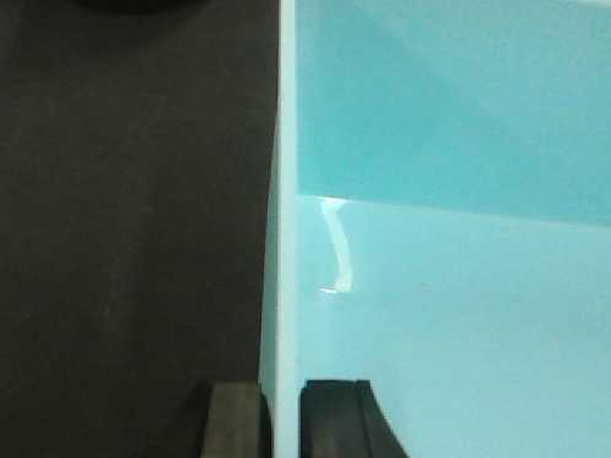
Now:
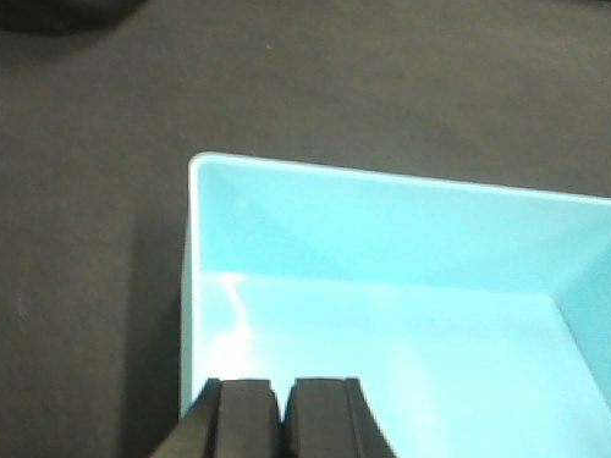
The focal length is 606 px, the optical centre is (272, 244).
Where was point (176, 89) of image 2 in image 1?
hidden
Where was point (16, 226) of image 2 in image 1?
[107, 235]
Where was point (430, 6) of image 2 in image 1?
out of view
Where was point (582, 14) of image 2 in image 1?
out of view
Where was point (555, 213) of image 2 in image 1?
out of view
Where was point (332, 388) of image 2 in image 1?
on the gripper
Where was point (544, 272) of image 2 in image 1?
out of view
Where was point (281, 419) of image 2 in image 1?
on the gripper
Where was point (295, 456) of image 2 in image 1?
on the gripper
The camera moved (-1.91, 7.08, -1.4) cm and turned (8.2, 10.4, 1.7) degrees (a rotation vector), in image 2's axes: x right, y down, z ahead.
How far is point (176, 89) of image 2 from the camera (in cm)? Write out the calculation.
In image 1: hidden, so can't triangulate
Depth ≈ 56.6 cm
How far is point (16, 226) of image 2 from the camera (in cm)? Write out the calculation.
In image 1: (107, 235)
Lens distortion: small
With the camera's turn undone = (107, 235) rotated by (-8.2, -10.4, -1.7) degrees = (-20, 332)
Disparity in y = 332 − 226 = 106 px
Pixels from centre = 332 − 244 = 88 px
Depth = (focal length × move down − pixels from centre × move ahead) / disparity = (606 × 7.08 − 88 × (-1.4)) / 106 = (4290.48 − (-123.2)) / 106 = 4413.68 / 106 = 41.6 cm
